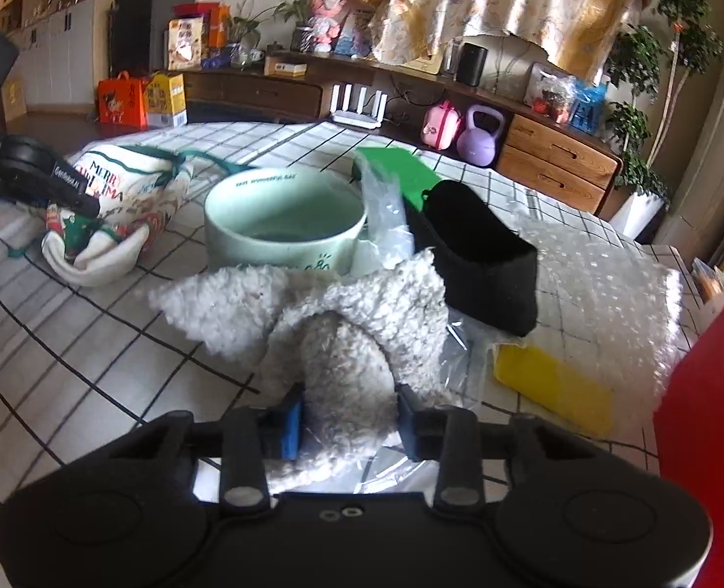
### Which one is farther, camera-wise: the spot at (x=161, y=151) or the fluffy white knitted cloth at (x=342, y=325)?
The spot at (x=161, y=151) is more distant.

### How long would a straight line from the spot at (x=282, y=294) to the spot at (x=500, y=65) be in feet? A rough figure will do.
~6 ft

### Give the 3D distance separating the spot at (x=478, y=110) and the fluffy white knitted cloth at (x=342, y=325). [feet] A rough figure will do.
I'd say 5 ft.

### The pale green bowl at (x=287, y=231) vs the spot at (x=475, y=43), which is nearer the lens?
That's the pale green bowl at (x=287, y=231).

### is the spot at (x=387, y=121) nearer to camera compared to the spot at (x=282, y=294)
No.

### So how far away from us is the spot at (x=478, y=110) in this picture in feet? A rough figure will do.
Depth: 5 ft.

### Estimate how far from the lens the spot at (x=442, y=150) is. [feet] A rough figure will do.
5 ft, roughly.

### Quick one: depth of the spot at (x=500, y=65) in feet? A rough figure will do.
Looks like 5 ft.

